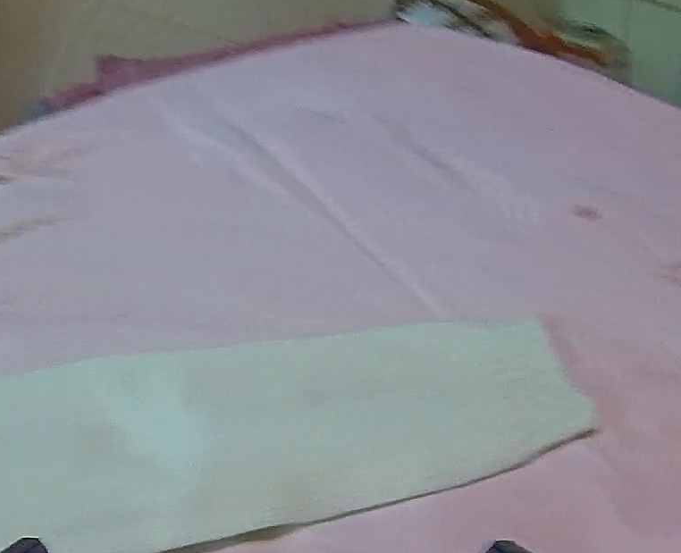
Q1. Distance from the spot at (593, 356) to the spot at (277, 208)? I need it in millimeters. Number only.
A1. 193

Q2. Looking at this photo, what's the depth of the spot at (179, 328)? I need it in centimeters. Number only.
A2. 29.4

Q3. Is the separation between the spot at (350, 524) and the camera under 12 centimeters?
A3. No

